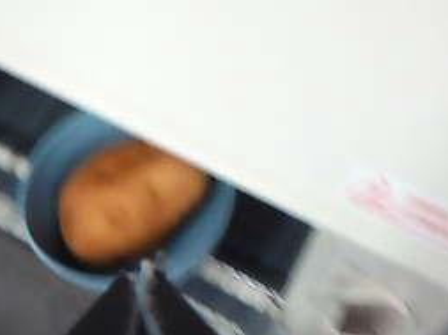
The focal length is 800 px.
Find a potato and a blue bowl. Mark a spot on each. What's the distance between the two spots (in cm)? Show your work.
Potato: pixel (130, 194), depth ≈ 43.4 cm
Blue bowl: pixel (80, 135), depth ≈ 46.2 cm
Gap across the image ≈ 4.3 cm
Depth gap = 46.2 − 43.4 = 2.8 cm
Straight-line distance = √(gap across the image² + depth gap²) = √(4.3² + 2.8²) = 5.1 cm
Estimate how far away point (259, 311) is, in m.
0.494
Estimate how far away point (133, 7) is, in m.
0.410
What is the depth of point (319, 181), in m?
0.359
